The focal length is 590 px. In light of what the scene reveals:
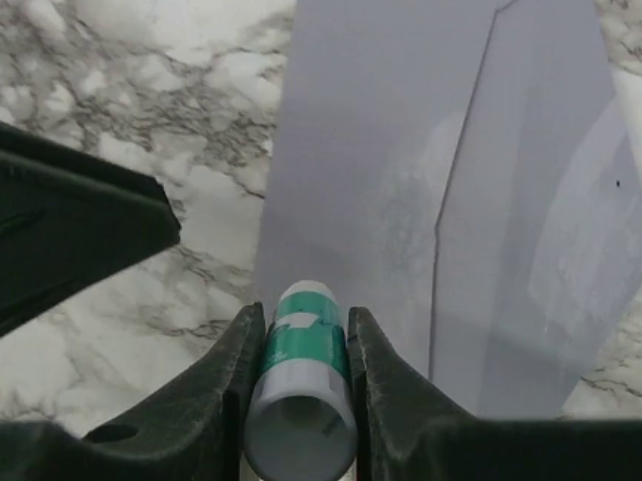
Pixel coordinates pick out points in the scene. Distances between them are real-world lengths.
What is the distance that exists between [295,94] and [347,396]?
7.85 inches

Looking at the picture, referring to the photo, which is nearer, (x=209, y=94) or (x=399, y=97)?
(x=399, y=97)

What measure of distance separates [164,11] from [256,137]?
89 millimetres

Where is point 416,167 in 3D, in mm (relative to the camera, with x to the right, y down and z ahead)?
(42, -32, 259)

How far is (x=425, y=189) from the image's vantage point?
25.7 cm

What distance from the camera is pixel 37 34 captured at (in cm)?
33.4

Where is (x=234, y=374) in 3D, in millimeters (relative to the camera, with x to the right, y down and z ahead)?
(-15, 23, 101)

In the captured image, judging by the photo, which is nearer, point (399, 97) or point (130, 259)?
point (130, 259)

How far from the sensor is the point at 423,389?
9.1 centimetres

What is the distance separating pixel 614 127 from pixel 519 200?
0.156 ft

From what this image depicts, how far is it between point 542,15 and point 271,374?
0.686 ft

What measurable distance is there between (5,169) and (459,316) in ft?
0.590

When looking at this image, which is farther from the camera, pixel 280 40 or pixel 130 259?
pixel 280 40

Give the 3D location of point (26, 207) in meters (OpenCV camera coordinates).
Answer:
(-0.073, -0.008, 0.146)

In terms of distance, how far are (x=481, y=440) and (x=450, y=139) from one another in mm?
232

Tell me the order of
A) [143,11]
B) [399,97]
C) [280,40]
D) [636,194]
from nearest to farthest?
1. [636,194]
2. [399,97]
3. [280,40]
4. [143,11]

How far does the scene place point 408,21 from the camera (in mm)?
264

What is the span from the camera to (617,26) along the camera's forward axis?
23.5cm

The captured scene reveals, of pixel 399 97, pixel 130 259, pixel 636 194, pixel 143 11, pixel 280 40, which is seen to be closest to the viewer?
pixel 130 259

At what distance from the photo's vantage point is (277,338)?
12.5 centimetres

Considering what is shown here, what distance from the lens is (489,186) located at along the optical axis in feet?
0.815

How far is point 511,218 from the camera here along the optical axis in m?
0.245

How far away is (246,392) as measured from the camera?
0.344 ft
